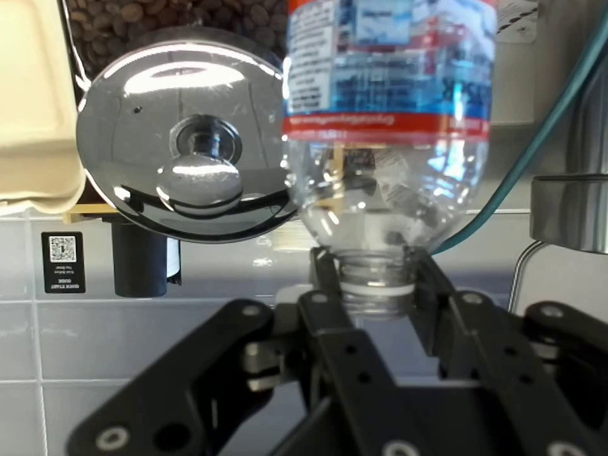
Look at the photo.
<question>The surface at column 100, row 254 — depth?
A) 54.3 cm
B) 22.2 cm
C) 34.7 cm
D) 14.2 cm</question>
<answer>A</answer>
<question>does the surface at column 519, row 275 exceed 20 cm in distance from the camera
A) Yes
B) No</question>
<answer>A</answer>
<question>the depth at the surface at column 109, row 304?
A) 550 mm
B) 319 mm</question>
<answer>A</answer>
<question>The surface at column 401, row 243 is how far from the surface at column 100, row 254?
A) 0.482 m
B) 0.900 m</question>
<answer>A</answer>
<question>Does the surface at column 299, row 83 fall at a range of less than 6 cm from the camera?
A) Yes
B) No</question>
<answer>B</answer>
